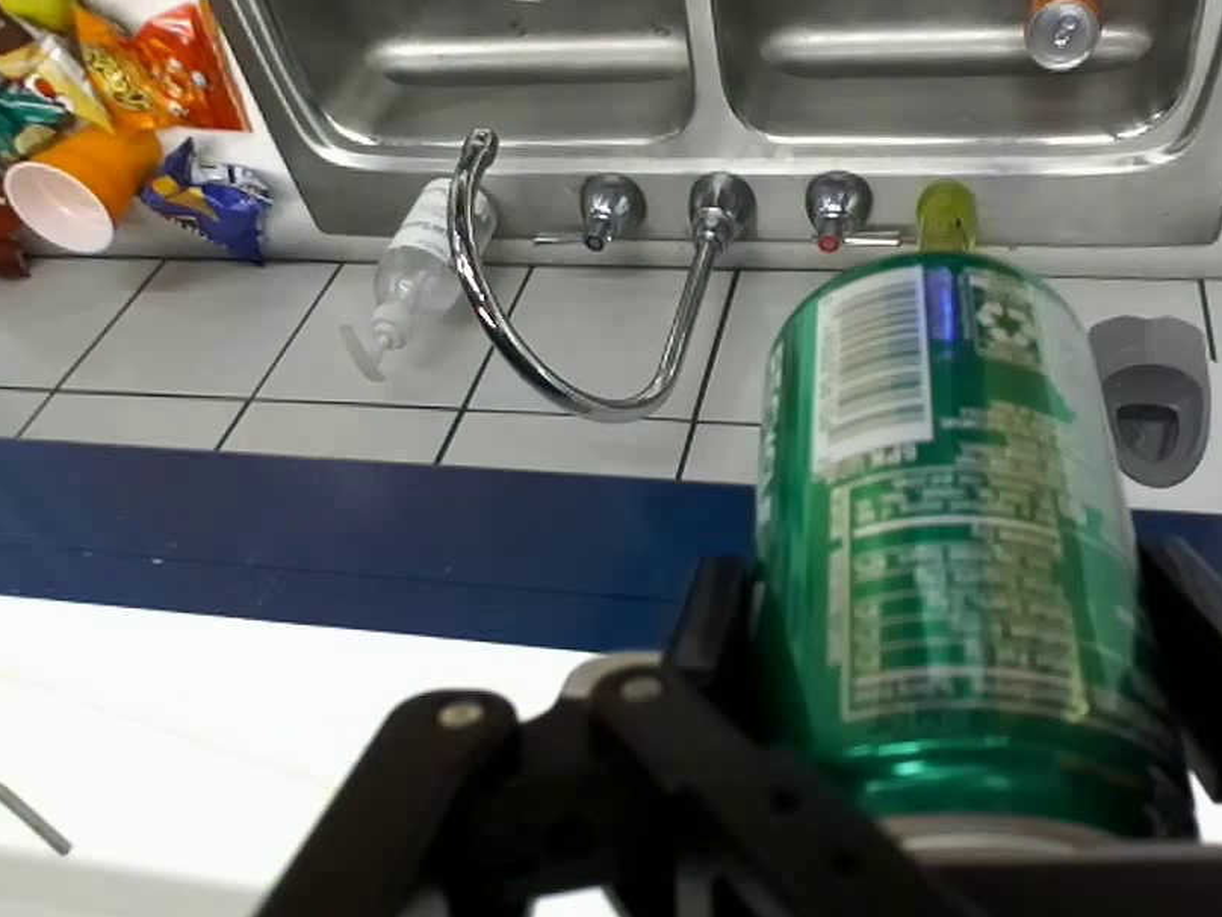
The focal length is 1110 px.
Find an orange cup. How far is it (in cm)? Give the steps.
Location: (73, 188)
Edge pixels: (41, 235), (106, 130)
Size in the image = sqrt((106 - 41)**2 + (235 - 130)**2) = 123 px
Real size ~ 11.7 cm
Distance = focal length * real size / size in the image = 1110 * 11.7 / 123 = 105.6 cm
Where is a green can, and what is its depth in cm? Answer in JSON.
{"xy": [953, 645], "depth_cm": 12.4}
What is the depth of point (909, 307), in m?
0.162
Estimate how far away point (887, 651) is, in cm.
12.5
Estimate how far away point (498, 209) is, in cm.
100.1
